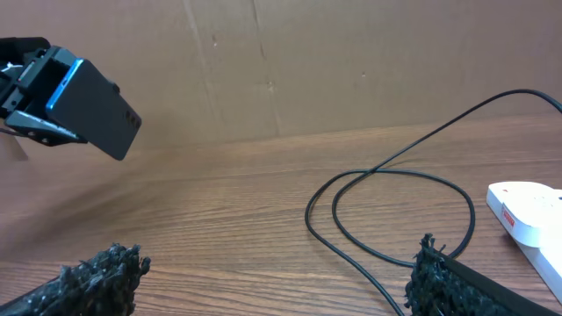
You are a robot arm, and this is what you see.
Operator: Approach-axis distance from fingertips to the white adapter at x=523, y=202, please. In centimeters, please.
Robot: 15.7 centimetres
Operator: For alignment with the white adapter at x=523, y=202, what lateral step should the arm take in centimeters?
Robot: 23.3 centimetres to the right
